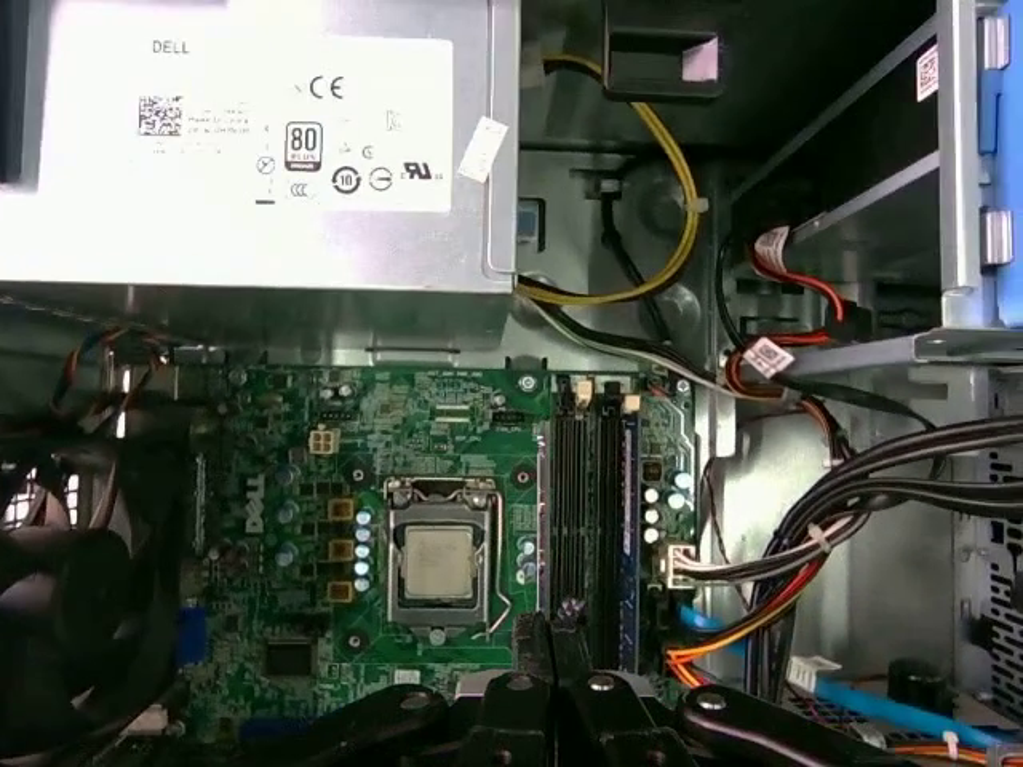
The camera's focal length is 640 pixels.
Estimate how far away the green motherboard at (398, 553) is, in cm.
28.9
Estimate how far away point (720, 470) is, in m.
0.312
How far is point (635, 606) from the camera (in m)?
0.275
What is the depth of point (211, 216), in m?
0.149
